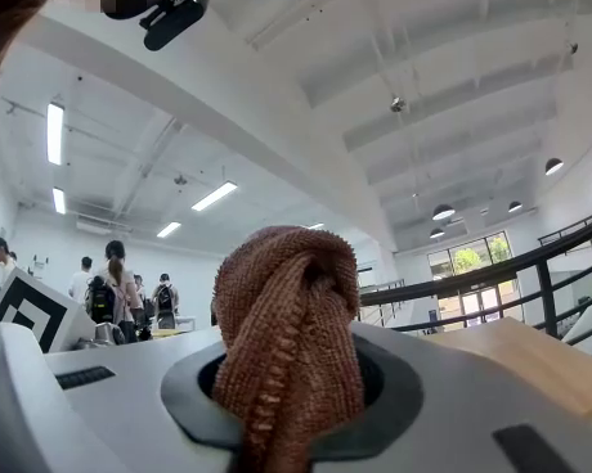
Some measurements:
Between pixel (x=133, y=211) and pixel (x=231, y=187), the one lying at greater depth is pixel (x=133, y=211).
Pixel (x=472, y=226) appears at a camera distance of 5.60 m.
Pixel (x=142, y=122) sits 2.23 m from the camera.
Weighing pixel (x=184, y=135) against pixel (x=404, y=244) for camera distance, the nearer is pixel (x=184, y=135).
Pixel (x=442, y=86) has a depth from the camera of 2.27 m.
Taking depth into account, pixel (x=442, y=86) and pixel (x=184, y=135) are 4.54 m apart.
